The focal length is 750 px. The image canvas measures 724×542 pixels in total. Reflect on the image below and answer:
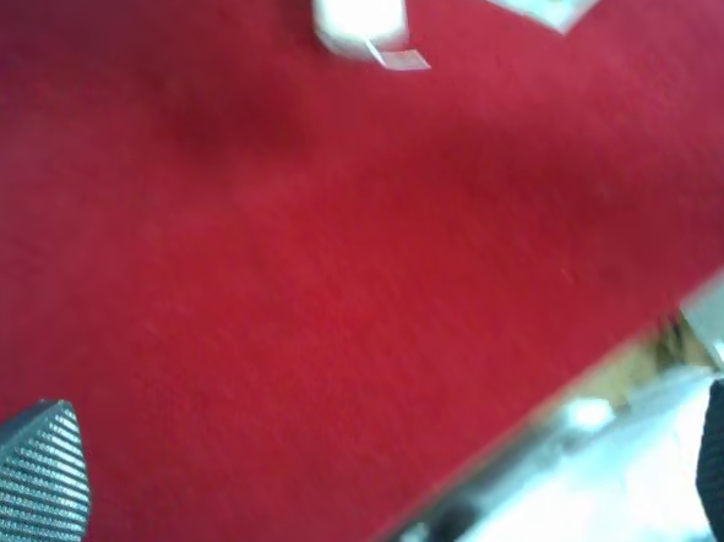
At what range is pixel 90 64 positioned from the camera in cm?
41.2

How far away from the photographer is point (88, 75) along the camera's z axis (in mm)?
410

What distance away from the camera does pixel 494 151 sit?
0.46 meters

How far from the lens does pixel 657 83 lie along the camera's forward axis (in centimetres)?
51.9

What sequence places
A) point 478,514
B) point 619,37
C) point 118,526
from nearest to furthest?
1. point 118,526
2. point 478,514
3. point 619,37

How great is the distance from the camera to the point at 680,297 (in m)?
0.47

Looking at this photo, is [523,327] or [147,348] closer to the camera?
[147,348]

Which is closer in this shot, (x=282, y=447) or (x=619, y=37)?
(x=282, y=447)

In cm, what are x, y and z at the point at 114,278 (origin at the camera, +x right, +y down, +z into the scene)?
(-12.3, 0.4, 37.6)

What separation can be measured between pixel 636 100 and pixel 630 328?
6.45 inches

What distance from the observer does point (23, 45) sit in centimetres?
40.6

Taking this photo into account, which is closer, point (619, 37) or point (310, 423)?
point (310, 423)

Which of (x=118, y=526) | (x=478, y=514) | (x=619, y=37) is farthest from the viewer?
(x=619, y=37)

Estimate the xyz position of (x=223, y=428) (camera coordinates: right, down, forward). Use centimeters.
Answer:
(-6.7, 7.7, 36.6)

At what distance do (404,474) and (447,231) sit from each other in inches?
5.54

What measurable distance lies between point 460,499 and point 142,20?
1.041ft

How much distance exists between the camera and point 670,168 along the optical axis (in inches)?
19.60

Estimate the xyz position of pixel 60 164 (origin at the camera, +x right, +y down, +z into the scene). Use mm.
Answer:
(-155, -55, 389)

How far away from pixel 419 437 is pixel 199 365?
120 millimetres

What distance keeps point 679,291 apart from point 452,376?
0.17 meters

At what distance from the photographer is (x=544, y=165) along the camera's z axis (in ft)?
1.55

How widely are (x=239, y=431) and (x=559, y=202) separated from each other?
0.24 meters

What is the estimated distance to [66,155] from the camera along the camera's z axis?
39.1 centimetres
